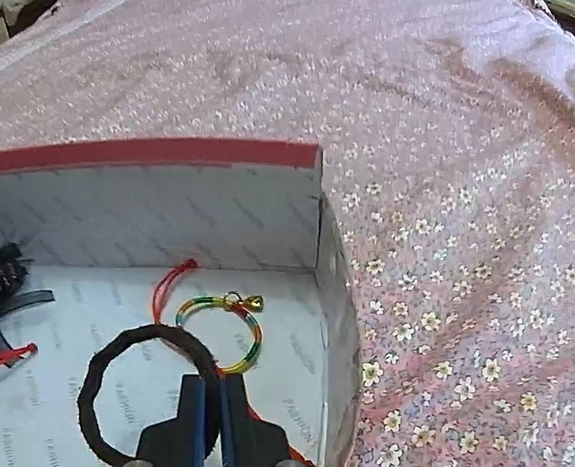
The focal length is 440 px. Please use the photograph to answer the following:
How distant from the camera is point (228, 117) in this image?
1.285 ft

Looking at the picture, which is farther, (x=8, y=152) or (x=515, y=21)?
(x=515, y=21)

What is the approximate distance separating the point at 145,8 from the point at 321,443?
104.9cm

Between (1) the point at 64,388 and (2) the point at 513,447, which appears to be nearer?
(2) the point at 513,447

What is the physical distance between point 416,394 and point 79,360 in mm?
166

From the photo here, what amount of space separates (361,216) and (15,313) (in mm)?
224

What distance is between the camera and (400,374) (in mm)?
193

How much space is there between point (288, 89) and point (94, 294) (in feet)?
0.99

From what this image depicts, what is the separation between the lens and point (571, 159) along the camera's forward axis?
0.33 meters

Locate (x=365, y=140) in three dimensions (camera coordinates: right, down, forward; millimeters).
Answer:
(68, -79, 363)

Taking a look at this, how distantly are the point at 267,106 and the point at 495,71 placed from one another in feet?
1.09

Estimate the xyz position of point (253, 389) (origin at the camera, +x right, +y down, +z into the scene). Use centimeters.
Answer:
(-1.4, 7.0, 18.7)

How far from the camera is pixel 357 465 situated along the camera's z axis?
16.0 cm

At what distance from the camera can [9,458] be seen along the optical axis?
150mm

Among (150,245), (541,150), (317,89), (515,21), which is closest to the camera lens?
(150,245)

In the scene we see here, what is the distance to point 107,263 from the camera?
0.25 m

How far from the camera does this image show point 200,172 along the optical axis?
20.1cm

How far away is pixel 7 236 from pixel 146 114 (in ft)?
0.70

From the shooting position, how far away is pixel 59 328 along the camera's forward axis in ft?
0.69

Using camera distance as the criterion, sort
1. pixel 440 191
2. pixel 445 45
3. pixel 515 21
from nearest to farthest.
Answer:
1. pixel 440 191
2. pixel 445 45
3. pixel 515 21

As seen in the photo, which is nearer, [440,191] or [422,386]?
[422,386]

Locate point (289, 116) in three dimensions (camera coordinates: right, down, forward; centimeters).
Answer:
(0.5, -11.0, 40.0)

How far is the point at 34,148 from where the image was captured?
0.641ft
